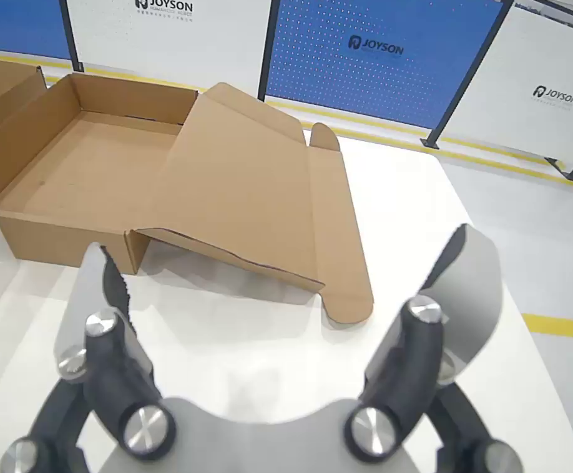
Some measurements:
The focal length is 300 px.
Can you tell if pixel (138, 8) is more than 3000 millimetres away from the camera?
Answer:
No.
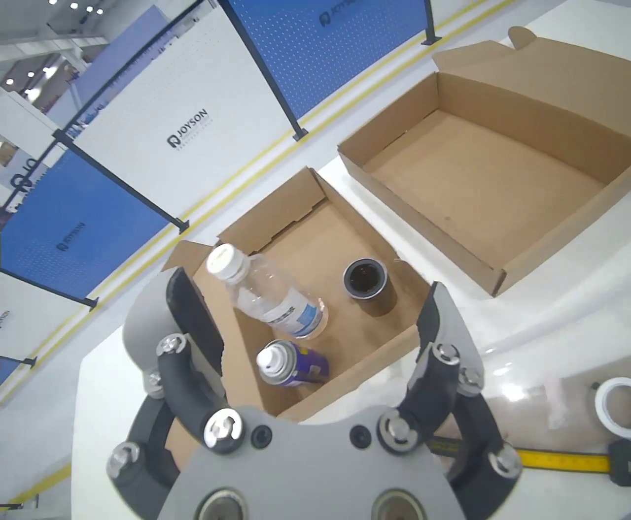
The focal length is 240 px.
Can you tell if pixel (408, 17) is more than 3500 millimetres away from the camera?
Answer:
No.
